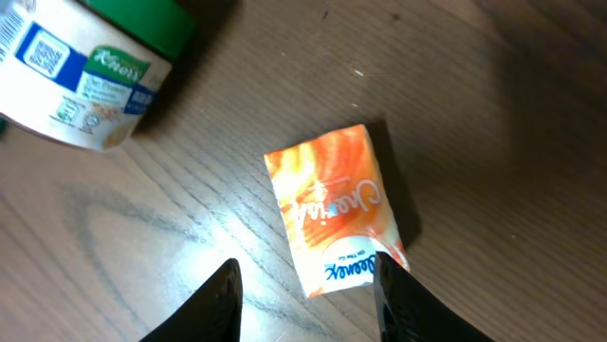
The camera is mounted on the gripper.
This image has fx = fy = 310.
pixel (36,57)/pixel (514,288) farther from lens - pixel (514,288)
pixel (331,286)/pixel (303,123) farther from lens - pixel (303,123)
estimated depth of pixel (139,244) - 19.1 cm
